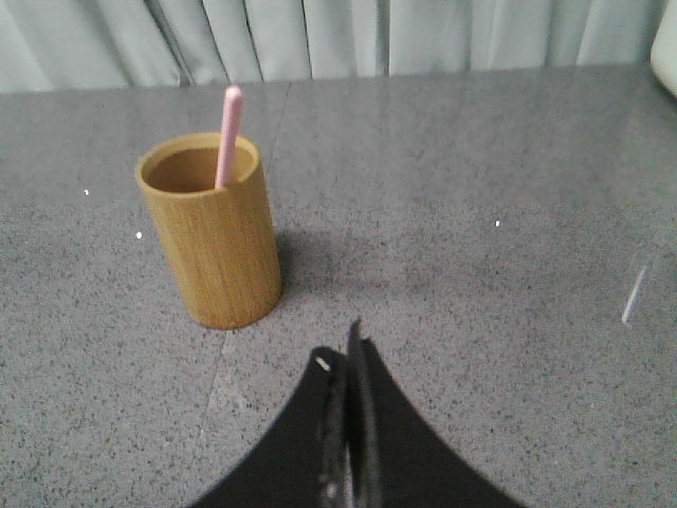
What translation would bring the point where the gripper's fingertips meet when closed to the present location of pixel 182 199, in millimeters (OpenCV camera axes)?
(-96, -58, 202)

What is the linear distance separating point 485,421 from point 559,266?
0.526 ft

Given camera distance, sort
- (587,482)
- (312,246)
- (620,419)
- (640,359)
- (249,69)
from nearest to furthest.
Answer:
1. (587,482)
2. (620,419)
3. (640,359)
4. (312,246)
5. (249,69)

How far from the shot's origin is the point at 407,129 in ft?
2.013

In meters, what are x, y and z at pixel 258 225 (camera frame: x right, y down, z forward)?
(-0.053, -0.011, 0.361)

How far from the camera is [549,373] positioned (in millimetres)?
357

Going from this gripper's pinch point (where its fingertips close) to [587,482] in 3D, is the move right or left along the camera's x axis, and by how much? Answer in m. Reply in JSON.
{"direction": "right", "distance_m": 0.142}

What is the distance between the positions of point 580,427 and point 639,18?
0.565 meters

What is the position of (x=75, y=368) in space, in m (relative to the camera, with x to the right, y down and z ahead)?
(-0.191, 0.094, 0.388)

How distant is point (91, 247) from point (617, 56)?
0.682m

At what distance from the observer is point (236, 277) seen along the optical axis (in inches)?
14.57

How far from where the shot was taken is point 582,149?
55.6cm

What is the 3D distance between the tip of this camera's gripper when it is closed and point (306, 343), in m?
0.277

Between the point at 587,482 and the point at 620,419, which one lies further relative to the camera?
the point at 620,419

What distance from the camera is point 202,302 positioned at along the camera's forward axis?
38.4 cm

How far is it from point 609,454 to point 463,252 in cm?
18.8

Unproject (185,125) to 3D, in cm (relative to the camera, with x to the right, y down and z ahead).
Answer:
(-18.9, -14.7, 66.1)

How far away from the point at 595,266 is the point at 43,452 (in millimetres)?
425

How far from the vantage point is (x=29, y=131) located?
2.222 feet

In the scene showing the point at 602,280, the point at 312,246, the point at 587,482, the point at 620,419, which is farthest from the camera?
the point at 312,246

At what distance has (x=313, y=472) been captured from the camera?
68 mm

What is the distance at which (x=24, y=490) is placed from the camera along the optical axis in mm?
322

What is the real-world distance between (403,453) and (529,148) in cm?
54.7

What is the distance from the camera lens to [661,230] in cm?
45.3

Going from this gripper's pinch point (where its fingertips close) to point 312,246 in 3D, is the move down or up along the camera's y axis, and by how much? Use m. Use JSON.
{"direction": "up", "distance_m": 0.028}

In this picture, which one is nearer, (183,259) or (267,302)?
(183,259)

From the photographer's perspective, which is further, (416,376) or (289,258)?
(289,258)
